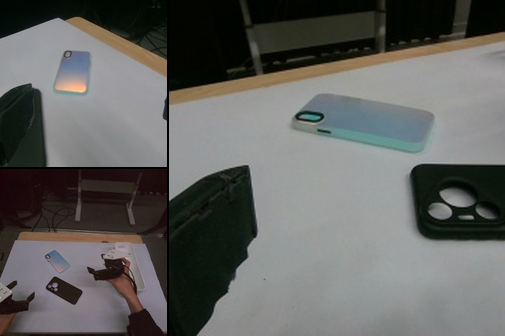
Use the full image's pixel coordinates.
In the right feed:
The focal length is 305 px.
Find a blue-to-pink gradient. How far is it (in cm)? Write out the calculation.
Location: (367, 122)
Edges: (303, 108), (430, 134)
Size in pixels = √((430 - 303)² + (134 - 108)²) = 130 px
Actual size ≈ 14.5 cm
Depth = focal length × actual size / size in pixels = 305 × 14.5 / 130 = 34.0 cm
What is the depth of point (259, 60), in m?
1.611
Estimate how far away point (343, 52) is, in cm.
224.7
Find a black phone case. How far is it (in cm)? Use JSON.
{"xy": [491, 200], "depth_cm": 23.0}
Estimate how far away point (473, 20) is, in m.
1.522
